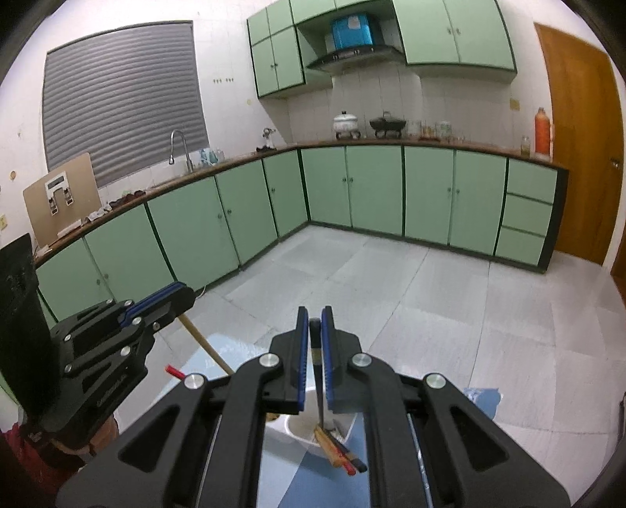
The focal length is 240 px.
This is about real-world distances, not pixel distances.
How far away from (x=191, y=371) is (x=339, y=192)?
177.6cm

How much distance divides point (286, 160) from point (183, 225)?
1.022m

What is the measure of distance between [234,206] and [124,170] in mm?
975

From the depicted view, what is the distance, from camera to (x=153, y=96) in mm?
1274

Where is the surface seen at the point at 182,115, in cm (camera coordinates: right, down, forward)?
(-110.0, -118.2, 153.4)

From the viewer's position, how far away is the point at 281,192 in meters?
1.933

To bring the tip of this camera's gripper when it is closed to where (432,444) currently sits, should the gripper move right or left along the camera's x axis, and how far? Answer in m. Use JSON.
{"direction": "right", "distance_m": 0.033}

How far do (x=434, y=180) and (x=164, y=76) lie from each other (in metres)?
2.273

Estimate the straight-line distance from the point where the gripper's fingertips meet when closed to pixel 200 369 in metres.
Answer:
0.435

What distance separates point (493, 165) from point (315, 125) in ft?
6.065

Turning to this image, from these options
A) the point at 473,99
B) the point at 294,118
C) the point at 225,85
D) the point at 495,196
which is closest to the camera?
the point at 495,196

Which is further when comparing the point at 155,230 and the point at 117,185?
the point at 117,185

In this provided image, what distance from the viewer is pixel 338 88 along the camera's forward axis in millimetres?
1936

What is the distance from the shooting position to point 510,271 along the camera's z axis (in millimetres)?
1242

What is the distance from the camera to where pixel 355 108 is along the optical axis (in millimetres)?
1949

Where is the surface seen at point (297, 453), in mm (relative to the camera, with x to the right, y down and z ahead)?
(-24, 302, 272)

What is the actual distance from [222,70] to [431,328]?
2.622 meters

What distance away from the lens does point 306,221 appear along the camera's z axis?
230.4cm

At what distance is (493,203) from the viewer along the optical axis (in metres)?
1.199

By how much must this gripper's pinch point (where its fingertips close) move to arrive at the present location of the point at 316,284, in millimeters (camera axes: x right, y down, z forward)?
(14, 142, 1373)

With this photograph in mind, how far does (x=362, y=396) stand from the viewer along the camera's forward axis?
0.067 meters

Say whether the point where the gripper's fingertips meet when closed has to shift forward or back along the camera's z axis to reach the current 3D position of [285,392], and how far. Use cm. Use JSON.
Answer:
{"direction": "back", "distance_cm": 6.1}

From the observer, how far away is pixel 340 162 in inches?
70.48

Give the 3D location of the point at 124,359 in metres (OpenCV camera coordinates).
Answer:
(-0.096, 0.053, 0.085)

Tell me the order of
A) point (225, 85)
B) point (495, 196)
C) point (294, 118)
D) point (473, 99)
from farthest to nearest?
1. point (294, 118)
2. point (225, 85)
3. point (473, 99)
4. point (495, 196)

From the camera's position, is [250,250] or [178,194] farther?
[250,250]

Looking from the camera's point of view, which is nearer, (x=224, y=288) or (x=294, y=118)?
(x=224, y=288)
